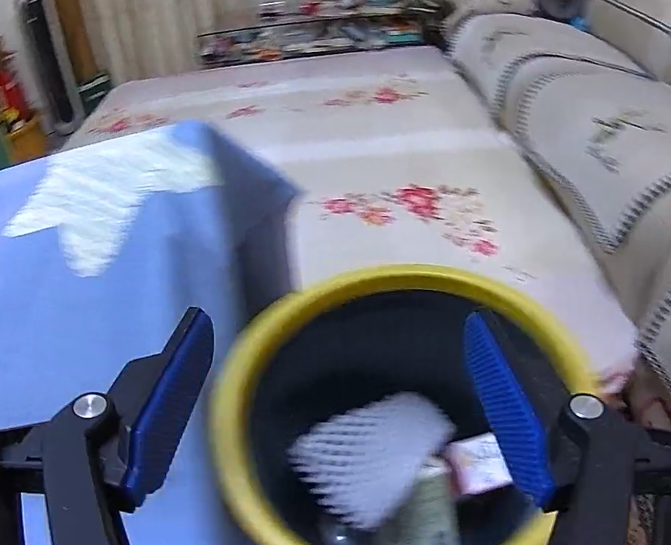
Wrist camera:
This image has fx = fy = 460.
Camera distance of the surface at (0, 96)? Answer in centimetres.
173.7 cm

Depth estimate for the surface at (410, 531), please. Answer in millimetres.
355 mm

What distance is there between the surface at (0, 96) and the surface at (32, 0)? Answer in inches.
20.5 in

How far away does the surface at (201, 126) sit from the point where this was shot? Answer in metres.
0.397 m

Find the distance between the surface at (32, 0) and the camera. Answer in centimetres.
161.4 cm

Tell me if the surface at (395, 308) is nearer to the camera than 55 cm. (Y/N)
Y

